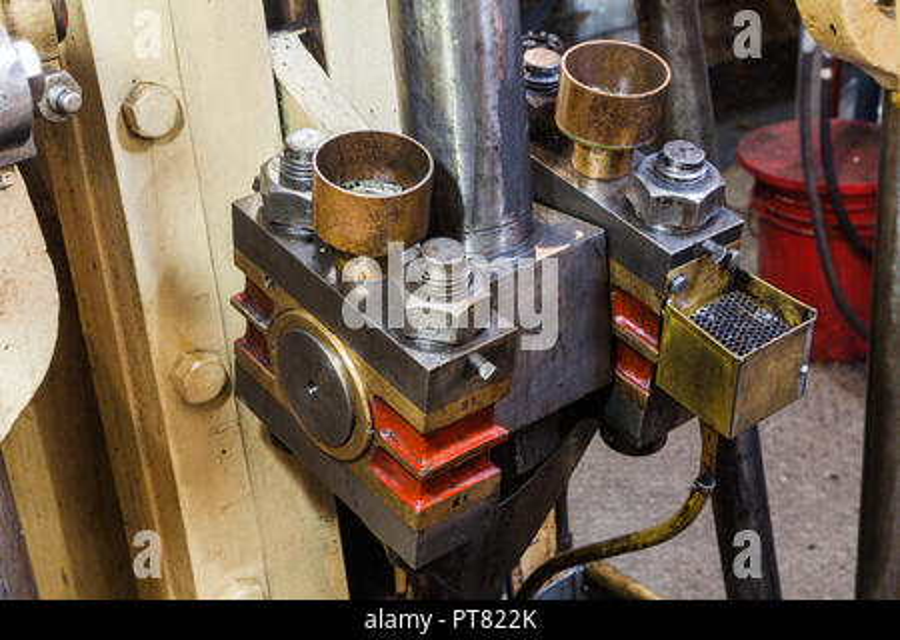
Q: How long is it, the circular metal cap @ (317, 387)?
A: Approx. 0.10 metres
Q: Straight-line distance, the hydraulic hose @ (815, 193) to the circular metal cap @ (317, 387)?
A: Approx. 1.81 metres
Q: Is the hydraulic hose @ (815, 193) farther from the camera than the circular metal cap @ (317, 387), or is it the other way around?
A: The hydraulic hose
